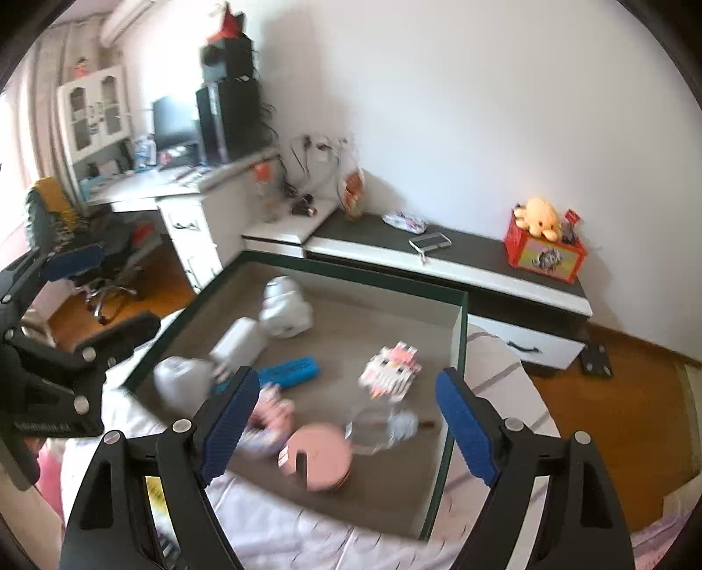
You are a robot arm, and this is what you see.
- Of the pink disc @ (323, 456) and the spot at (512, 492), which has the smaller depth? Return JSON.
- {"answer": "spot at (512, 492)"}
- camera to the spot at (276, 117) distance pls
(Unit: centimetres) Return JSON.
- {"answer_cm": 102.4}
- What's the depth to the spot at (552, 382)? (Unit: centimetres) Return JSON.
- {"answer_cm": 94.9}
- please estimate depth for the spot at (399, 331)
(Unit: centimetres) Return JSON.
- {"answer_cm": 29.6}
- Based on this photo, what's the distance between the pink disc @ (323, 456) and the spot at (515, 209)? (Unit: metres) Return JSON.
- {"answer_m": 1.074}
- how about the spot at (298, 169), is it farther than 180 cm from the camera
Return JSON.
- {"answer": false}
